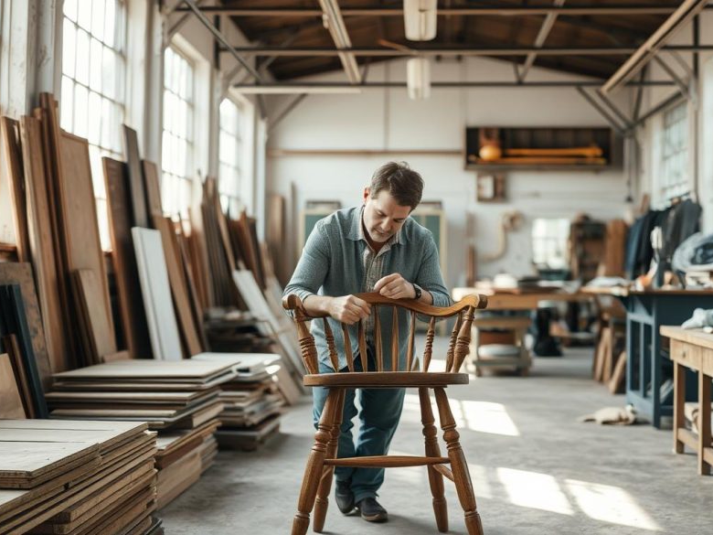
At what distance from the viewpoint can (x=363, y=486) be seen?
139 inches

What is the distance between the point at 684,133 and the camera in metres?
11.6

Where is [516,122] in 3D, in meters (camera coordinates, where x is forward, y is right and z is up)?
(14.59, 2.91, 2.65)

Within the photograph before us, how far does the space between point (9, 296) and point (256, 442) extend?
1.74m

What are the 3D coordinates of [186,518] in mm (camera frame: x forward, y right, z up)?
(3599, -747, -1106)

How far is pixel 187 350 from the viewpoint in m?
6.25

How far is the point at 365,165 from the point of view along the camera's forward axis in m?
14.7

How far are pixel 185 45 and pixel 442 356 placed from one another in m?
4.99

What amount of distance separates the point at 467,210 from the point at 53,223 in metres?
10.5

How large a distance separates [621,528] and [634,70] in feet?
24.7

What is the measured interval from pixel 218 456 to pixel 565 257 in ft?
34.9

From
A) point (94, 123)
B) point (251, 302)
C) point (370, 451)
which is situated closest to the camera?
point (370, 451)

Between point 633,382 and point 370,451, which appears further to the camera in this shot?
point 633,382

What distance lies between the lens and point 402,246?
130 inches

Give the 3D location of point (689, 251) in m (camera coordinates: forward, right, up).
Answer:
(6.15, 2.59, 0.12)

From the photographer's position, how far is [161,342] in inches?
218

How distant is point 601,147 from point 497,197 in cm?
208

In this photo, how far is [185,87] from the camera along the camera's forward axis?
9.40 m

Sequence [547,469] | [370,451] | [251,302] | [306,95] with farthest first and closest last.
1. [306,95]
2. [251,302]
3. [547,469]
4. [370,451]

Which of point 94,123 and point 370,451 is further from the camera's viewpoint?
point 94,123

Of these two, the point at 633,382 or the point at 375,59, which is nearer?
the point at 633,382

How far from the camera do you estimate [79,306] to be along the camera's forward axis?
4.81 meters

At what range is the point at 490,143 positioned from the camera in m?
14.3
